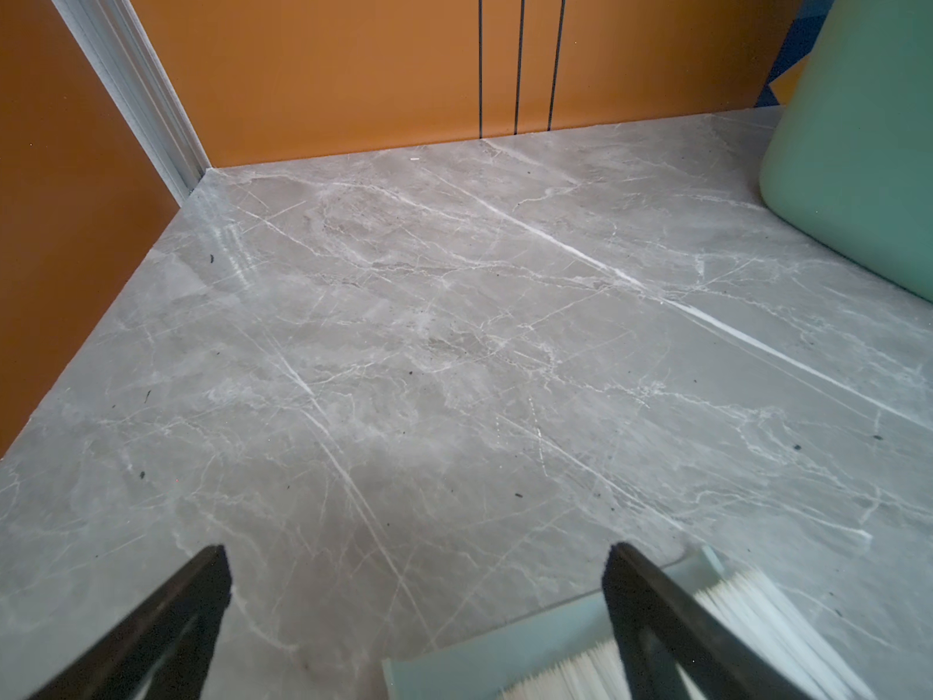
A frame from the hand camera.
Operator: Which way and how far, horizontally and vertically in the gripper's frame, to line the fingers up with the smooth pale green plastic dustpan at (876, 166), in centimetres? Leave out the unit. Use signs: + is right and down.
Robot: 25.0, -7.2
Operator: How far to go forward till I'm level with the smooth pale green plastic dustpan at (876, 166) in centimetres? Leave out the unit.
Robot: 16.4
